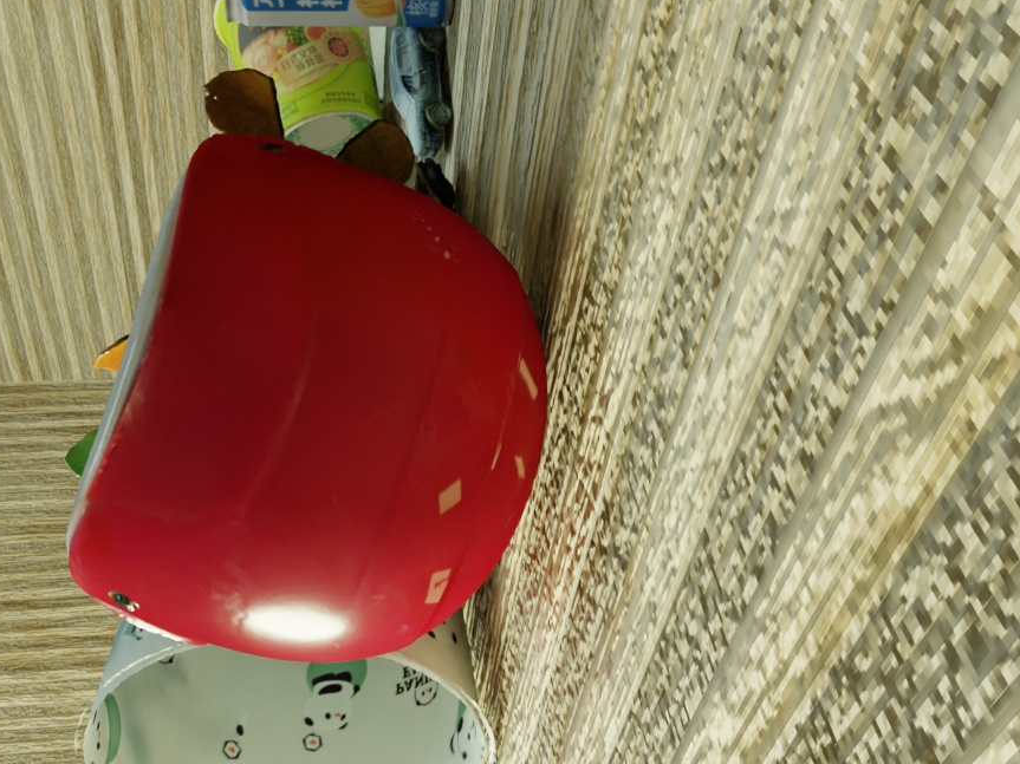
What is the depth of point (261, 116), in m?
0.528
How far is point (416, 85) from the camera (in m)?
0.666
